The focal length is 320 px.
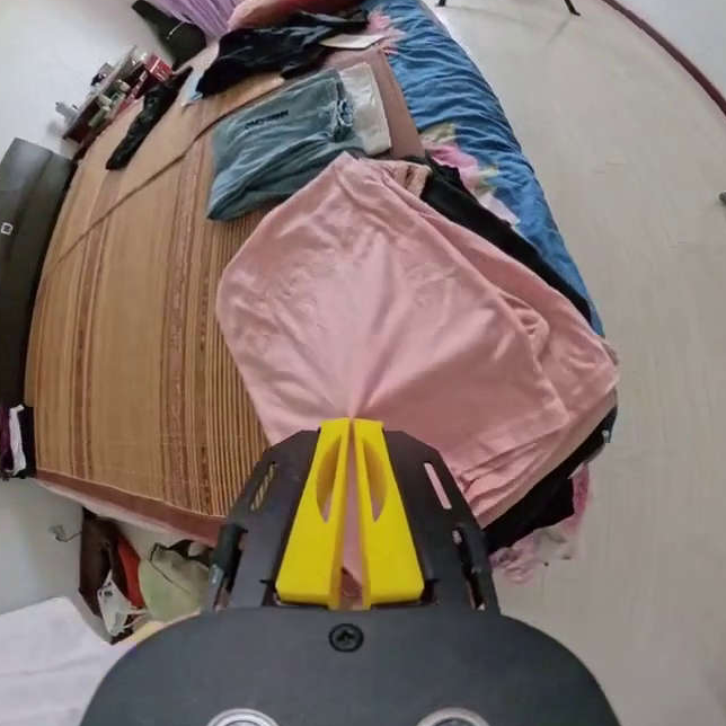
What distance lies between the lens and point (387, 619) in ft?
0.141

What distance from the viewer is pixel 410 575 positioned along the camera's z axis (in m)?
0.057

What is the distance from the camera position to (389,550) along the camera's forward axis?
0.063 meters

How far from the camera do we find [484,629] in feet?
0.132

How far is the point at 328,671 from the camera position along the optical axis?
0.112 ft
